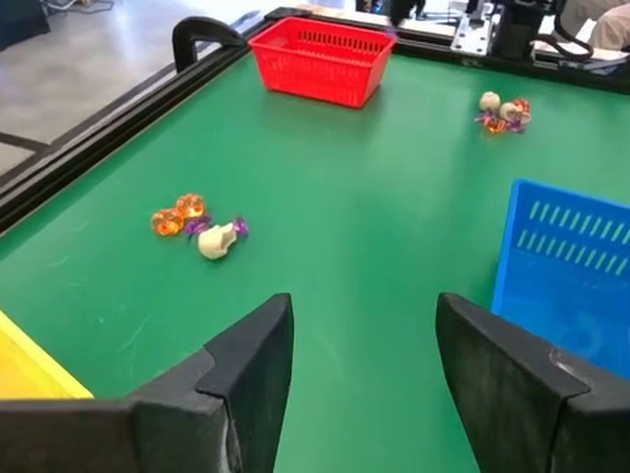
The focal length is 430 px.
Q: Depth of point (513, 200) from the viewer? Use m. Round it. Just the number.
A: 0.28
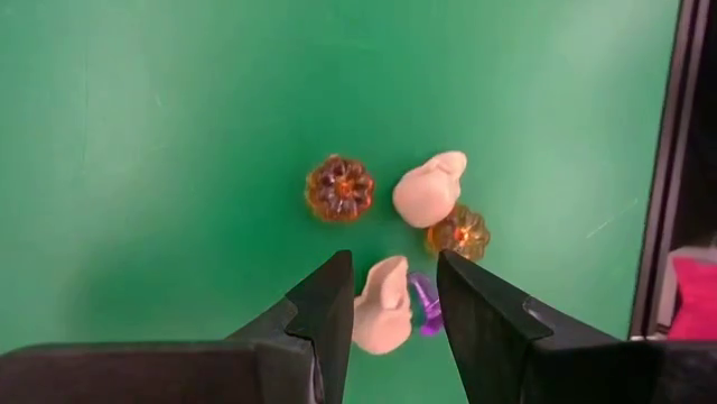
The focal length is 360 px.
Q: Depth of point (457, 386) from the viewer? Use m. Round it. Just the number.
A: 0.15
